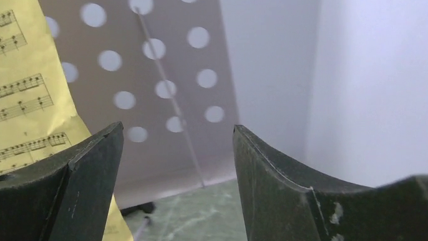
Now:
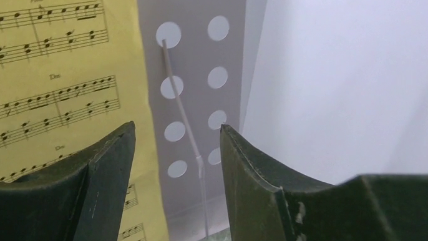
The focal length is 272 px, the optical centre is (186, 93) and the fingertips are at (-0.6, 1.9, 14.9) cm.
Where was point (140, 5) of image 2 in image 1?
out of view
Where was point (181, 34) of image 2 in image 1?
[153, 0]
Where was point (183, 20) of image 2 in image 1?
out of view
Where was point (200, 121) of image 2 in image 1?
[188, 80]
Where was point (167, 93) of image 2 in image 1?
[150, 55]
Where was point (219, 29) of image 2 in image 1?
out of view
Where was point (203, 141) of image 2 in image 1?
[195, 99]
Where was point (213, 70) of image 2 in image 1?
[191, 31]
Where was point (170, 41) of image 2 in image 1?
[143, 8]
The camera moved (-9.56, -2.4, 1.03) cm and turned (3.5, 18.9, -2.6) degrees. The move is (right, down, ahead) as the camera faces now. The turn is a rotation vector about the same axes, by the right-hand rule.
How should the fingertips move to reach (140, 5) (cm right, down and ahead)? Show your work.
In image 1: out of view, so can't triangulate
Depth by eye ≈ 18.1 cm
Right of the camera = (x − centre x) × depth ÷ focal length = (140 − 186) × 18.1 ÷ 272 = -3.1 cm
Down from the camera = (y − centre y) × depth ÷ focal length = (5 − 93) × 18.1 ÷ 272 = -5.9 cm
Offset = (right, down, depth) − fingertips = (-3.1, -5.9, 18.1) − (-0.6, 1.9, 14.9) = (-2.5, -7.8, 3.2) cm
Between the fingers? no
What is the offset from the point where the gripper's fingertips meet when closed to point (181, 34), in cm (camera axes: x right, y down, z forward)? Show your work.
In image 1: (153, 0)
Lens distortion: small
With the camera's turn undone = (153, 0) rotated by (-3.5, -18.9, 2.6) degrees = (61, 7)
Parallax in x = 61 − 181 = -120 px
Pixels from centre = 61 − 186 = -125 px
Depth = (focal length × move right − pixels from centre × move ahead) ÷ parallax = (272 × (-9.56) − (-125) × 1.03) ÷ (-120) = (-2600.32 − (-128.75)) ÷ (-120) = -2471.57 ÷ (-120) = 20.6 cm
Right of the camera = (x − centre x) × depth ÷ focal length = (181 − 186) × 20.6 ÷ 272 = -0.4 cm
Down from the camera = (y − centre y) × depth ÷ focal length = (34 − 93) × 20.6 ÷ 272 = -4.5 cm
Offset = (right, down, depth) − fingertips = (-0.4, -4.5, 20.6) − (-0.6, 1.9, 14.9) = (0.2, -6.4, 5.7) cm
Between the fingers? no
